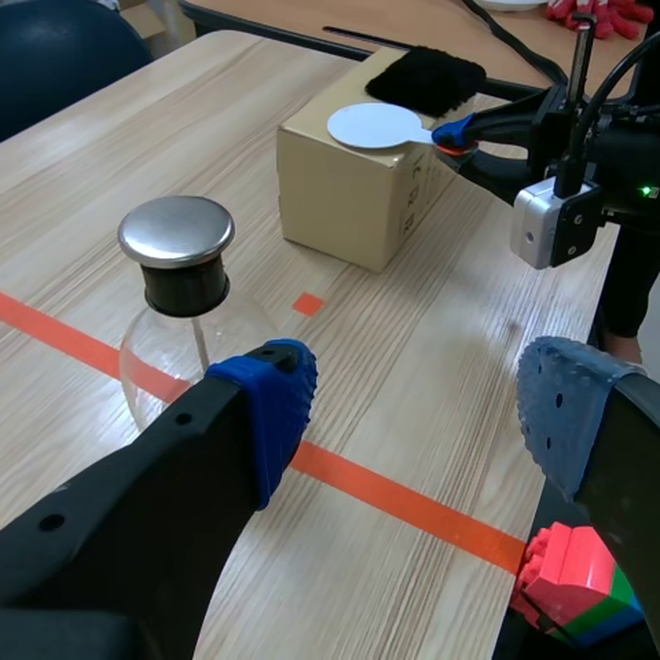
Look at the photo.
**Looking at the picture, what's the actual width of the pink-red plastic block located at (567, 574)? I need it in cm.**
I'd put it at 4.7 centimetres.

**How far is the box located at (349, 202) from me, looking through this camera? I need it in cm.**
Around 41.4 centimetres.

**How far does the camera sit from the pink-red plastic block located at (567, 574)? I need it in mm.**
265 millimetres, roughly.

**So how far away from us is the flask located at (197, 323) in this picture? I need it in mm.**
264 millimetres from the camera.

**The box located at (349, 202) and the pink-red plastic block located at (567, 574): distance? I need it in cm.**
Close to 29.0 centimetres.

